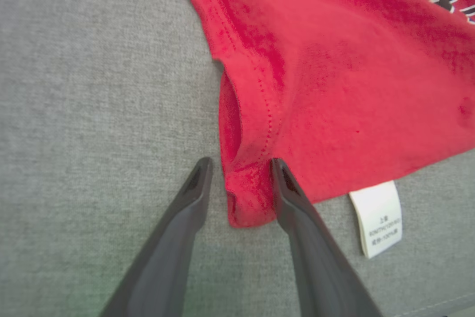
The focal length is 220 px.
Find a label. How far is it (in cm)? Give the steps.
Position in the image: (379, 217)
Edges: (371, 187), (387, 249)
Size in pixels = √((387 - 371)² + (249 - 187)²) = 64 px
Physical size ≈ 3.3 cm
Distance = focal length · physical size / size in pixels = 220 · 3.3 / 64 = 11.3 cm
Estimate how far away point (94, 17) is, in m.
0.097
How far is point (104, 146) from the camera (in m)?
0.086
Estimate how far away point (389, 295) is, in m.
0.107
